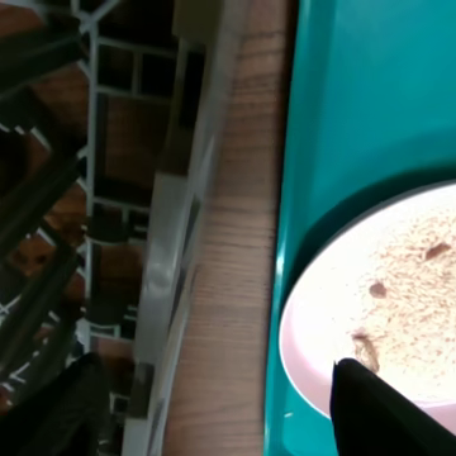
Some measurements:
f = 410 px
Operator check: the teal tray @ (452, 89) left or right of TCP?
right
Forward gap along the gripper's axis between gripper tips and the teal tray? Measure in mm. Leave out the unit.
115
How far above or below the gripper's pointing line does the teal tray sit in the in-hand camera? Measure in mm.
49 up
